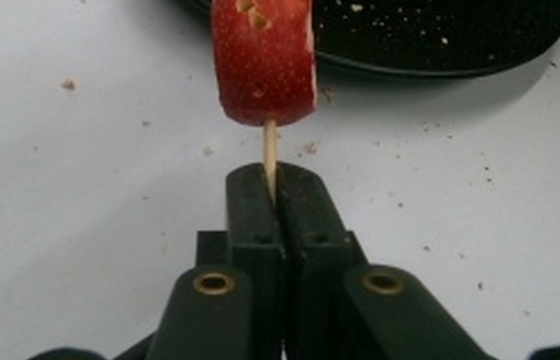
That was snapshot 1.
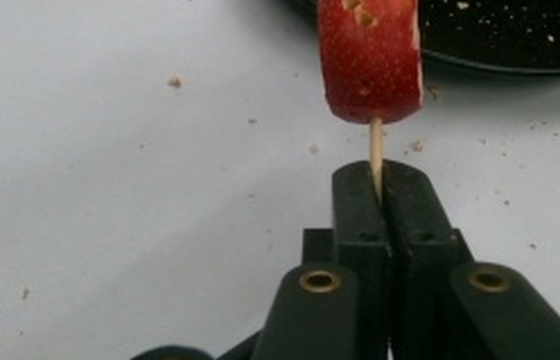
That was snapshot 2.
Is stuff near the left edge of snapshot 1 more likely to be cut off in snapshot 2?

no

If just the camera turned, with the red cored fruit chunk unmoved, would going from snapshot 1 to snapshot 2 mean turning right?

no

